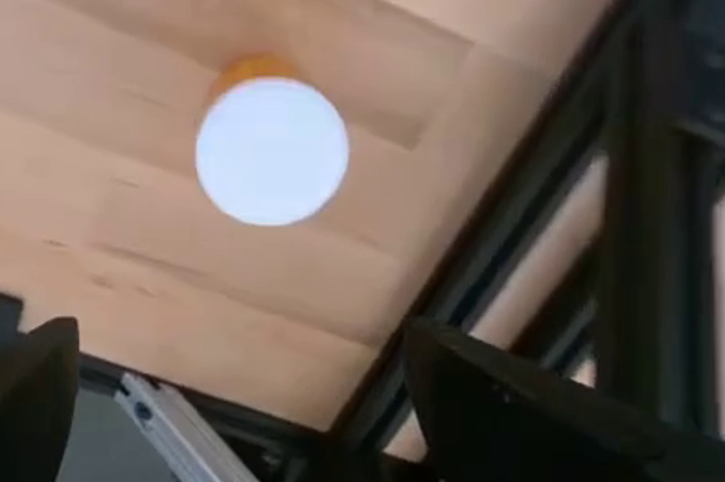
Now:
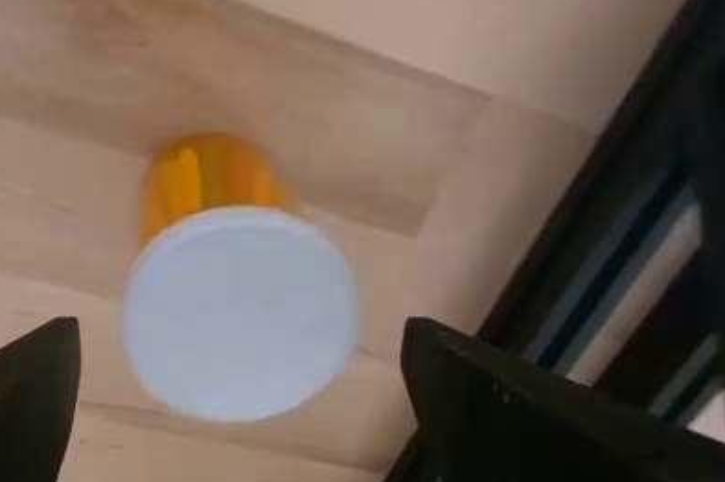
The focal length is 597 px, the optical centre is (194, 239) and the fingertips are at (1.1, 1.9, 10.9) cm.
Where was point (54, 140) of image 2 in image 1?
[154, 52]
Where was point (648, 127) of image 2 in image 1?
[585, 78]
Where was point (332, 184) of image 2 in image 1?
[350, 102]
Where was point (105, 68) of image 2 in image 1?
[194, 2]
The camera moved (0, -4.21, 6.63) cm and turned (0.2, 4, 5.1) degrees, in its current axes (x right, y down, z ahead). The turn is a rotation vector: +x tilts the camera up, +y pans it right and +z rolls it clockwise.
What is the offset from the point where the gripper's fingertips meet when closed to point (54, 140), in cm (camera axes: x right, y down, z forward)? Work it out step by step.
In image 1: (154, 52)
Lens distortion: small
With the camera's turn undone = (154, 52) rotated by (-0.2, -4, -5.1) degrees = (95, 59)
Disparity in y = 59 - 140 = -81 px
Pixels from centre = 59 - 239 = -180 px
Depth = (focal length * move down - pixels from centre * move ahead) / disparity = (597 * (-4.21) - (-180) * 6.63) / (-81) = (-2513.37 - (-1193.4)) / (-81) = -1319.97 / (-81) = 16.3 cm
Right of the camera = (x - centre x) * depth / focal length = (54 - 194) * 16.3 / 597 = -3.8 cm
Down from the camera = (y - centre y) * depth / focal length = (140 - 239) * 16.3 / 597 = -2.7 cm
From the fingertips = (right, down, depth) - fingertips = (-3.8, -2.7, 16.3) - (1.1, 1.9, 10.9) = (-4.9, -4.6, 5.4) cm
Would closing now pinch that exact spot? no
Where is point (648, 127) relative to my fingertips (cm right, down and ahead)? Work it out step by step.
In image 1: (585, 78)
Lens distortion: small
With the camera's turn undone = (585, 78) rotated by (-0.2, -4, -5.1) degrees = (513, 56)
Disparity in x = 513 - 648 = -135 px
Pixels from centre = 513 - 194 = 319 px
Depth = (focal length * move right - pixels from centre * move ahead) / disparity = (597 * 0 - 319 * 6.63) / (-135) = (0 - 2114.97) / (-135) = -2114.97 / (-135) = 15.7 cm
Right of the camera ~ 12.1 cm
Down from the camera ~ -3.0 cm
From the fingertips = (right, down, depth) - fingertips = (12.1, -3.0, 15.7) - (1.1, 1.9, 10.9) = (11.0, -4.9, 4.8) cm
Would closing now pinch that exact spot? no
